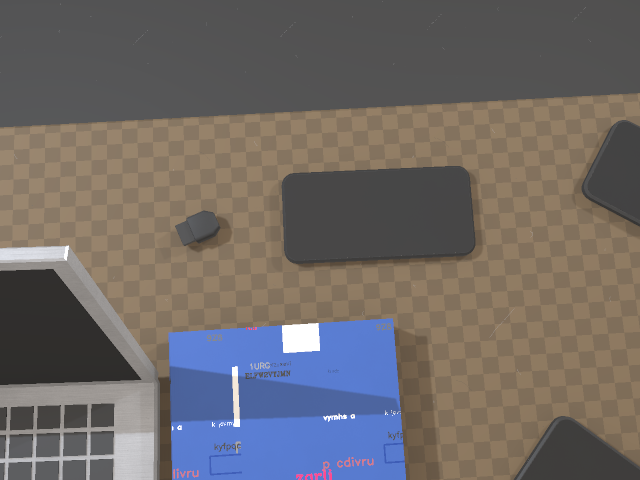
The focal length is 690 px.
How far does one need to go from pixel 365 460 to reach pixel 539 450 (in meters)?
0.127

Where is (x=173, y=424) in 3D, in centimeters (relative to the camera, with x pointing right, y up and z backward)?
(-10.1, -12.7, -47.5)

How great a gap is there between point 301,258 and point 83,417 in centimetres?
19.2

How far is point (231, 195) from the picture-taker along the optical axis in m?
0.532

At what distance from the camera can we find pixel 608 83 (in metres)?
1.432

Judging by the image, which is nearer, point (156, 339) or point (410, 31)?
point (156, 339)

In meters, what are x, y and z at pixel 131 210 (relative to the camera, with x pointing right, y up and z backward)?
(-0.144, 0.023, -0.530)

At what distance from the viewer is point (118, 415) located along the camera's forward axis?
49.1 centimetres

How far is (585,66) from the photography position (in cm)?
143.9

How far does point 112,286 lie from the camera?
51.9 cm

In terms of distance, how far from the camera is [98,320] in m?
0.388

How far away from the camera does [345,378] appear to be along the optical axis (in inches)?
18.94

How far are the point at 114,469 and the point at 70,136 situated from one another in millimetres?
253

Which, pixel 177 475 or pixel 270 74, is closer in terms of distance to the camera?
pixel 177 475

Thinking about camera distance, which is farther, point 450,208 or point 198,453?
point 450,208

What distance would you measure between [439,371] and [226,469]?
0.167m

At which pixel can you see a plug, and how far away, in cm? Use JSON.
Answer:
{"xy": [198, 228], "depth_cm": 51.4}

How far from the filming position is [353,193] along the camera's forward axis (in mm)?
524
